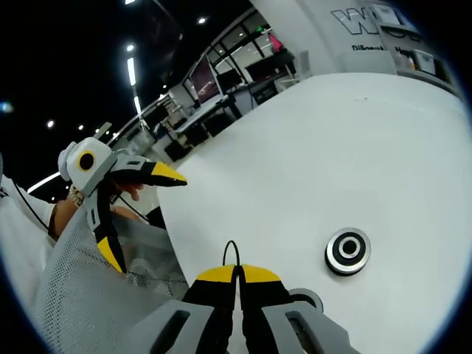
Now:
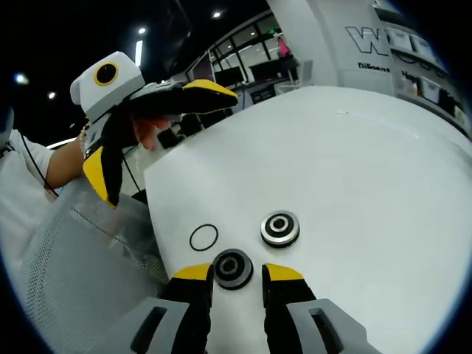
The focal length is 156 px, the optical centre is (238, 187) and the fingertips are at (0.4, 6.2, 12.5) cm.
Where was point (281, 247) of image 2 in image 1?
[350, 273]
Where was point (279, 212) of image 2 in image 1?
[345, 231]
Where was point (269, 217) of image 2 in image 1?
[336, 239]
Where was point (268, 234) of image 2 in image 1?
[336, 260]
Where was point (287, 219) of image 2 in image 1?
[358, 240]
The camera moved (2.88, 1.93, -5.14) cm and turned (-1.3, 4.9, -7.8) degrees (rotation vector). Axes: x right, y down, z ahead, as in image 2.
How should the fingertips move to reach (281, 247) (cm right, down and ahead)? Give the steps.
In image 1: (350, 273)
Lens distortion: too large to triangulate
Depth by eye ≈ 15.0 cm
Right of the camera ≈ 4.5 cm
Down from the camera ≈ 6.3 cm
From the fingertips = (right, down, depth) − fingertips = (4.5, 6.3, 15.0) − (0.4, 6.2, 12.5) = (4.1, 0.1, 2.5) cm
Between the fingers? no
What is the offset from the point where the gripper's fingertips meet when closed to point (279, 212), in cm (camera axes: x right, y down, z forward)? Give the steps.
In image 1: (345, 231)
Lens distortion: too large to triangulate
Depth by eye ≈ 16.9 cm
Right of the camera ≈ 4.6 cm
Down from the camera ≈ 2.9 cm
From the fingertips = (right, down, depth) − fingertips = (4.6, 2.9, 16.9) − (0.4, 6.2, 12.5) = (4.2, -3.3, 4.4) cm
Between the fingers? no
